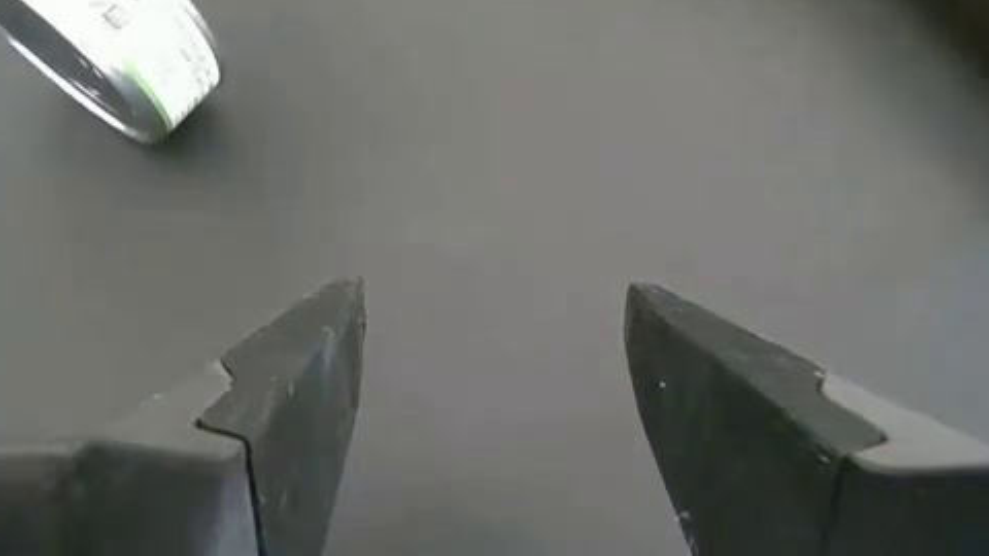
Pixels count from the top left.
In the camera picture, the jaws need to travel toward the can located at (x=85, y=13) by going up.
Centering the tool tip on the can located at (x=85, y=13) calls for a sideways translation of 11 cm left.
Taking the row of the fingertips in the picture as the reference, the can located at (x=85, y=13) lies above it.
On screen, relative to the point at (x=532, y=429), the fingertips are higher.
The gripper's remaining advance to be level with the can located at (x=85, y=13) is 9 cm.
